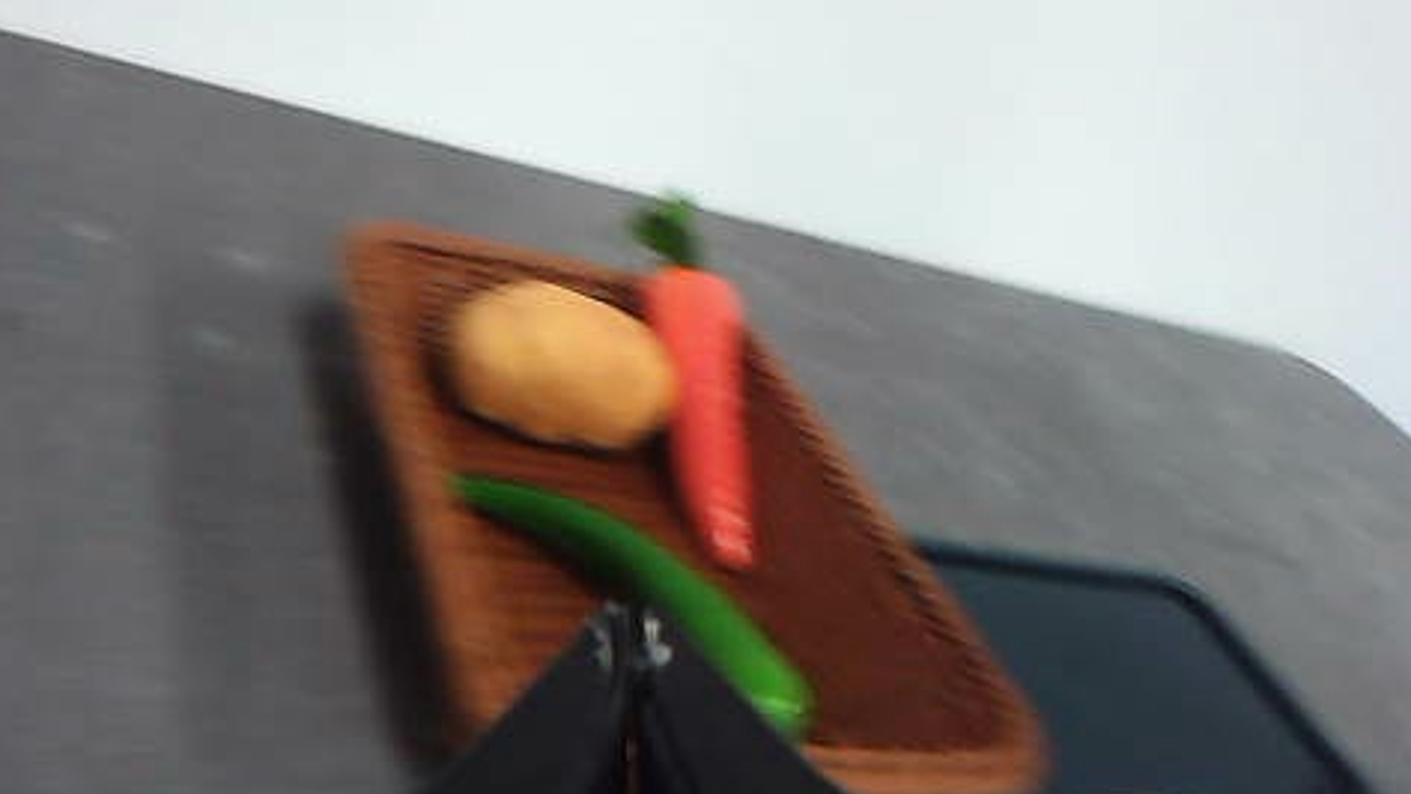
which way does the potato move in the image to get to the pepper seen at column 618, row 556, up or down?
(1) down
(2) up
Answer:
1
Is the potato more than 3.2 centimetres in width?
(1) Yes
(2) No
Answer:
1
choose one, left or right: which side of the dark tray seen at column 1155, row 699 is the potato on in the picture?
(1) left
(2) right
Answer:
1
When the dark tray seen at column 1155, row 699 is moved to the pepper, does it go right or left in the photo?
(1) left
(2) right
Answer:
1
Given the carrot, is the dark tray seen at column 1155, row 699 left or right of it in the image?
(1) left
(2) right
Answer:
2
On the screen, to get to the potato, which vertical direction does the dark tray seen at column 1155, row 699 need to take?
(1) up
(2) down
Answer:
1
